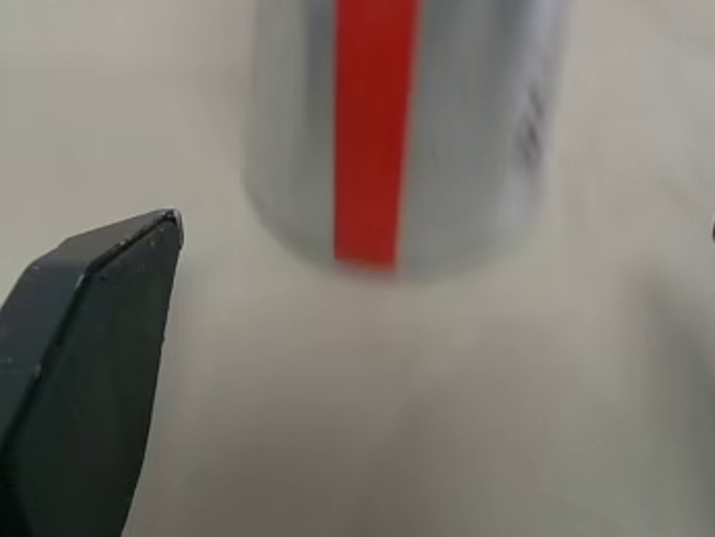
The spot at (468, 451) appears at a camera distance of 4.4 inches.
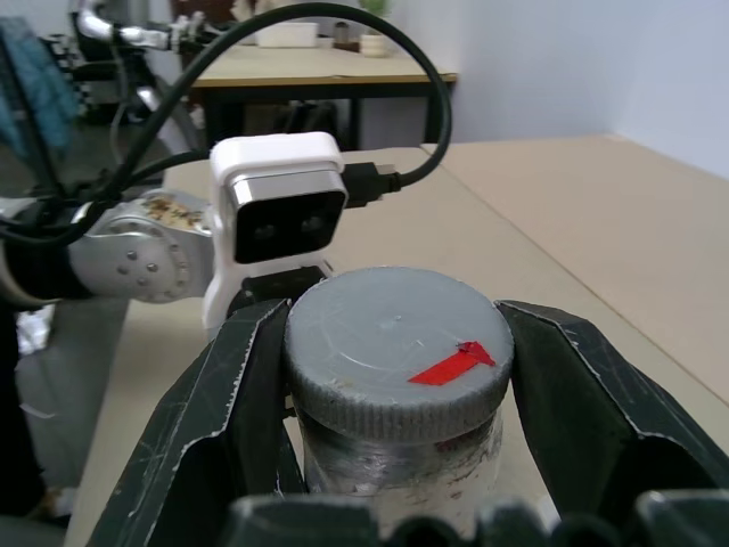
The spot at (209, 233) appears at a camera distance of 9.6 inches.
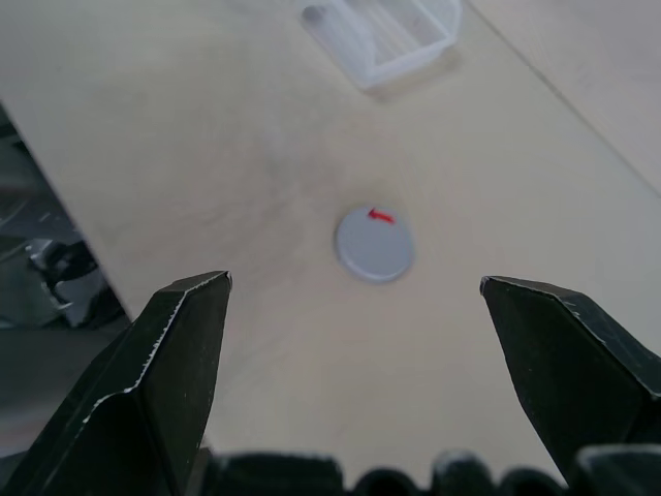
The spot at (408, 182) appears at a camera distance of 11.3 inches.
